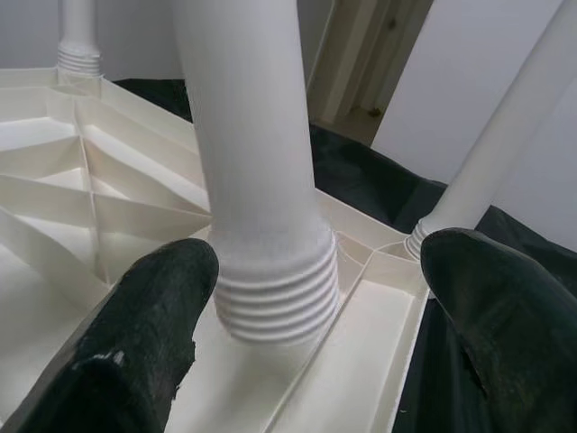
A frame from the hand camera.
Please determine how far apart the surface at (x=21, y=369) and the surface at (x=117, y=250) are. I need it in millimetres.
About 95 millimetres.
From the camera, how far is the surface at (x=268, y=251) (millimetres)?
About 107 millimetres.
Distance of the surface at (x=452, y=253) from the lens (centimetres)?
About 8.8 centimetres.
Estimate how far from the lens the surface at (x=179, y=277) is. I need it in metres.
About 0.077 metres.
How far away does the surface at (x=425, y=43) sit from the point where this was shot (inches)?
About 20.7 inches.
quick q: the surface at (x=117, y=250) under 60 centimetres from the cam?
Yes.
